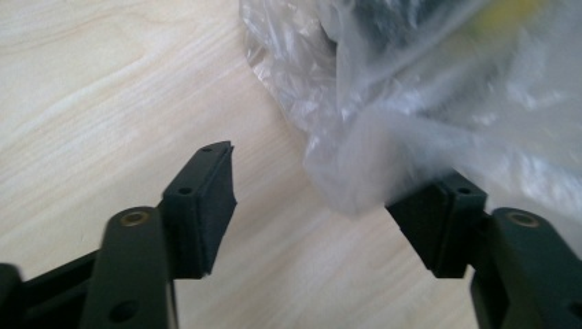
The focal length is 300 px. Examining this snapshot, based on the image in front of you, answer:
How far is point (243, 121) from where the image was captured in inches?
6.16

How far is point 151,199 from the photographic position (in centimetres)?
14.4

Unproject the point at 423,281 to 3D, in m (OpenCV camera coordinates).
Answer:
(0.072, 0.064, 0.162)

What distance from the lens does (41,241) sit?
134 millimetres

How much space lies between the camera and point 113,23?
15.1cm

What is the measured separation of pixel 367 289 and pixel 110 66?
6.86 inches

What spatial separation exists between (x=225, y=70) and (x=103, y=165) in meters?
0.077

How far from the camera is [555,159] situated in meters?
0.182

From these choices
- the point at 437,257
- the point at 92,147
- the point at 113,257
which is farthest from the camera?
the point at 92,147

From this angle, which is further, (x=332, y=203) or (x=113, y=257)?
(x=332, y=203)

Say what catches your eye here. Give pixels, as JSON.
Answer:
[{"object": "bag", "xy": [413, 103]}]

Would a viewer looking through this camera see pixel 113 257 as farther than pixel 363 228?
No

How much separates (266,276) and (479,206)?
0.342 feet

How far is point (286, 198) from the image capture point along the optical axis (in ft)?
0.509

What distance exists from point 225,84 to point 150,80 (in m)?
0.038

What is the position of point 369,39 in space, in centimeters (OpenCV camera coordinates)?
(4.0, -6.3, 14.9)

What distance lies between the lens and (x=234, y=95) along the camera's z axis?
157 millimetres

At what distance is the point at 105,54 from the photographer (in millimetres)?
149
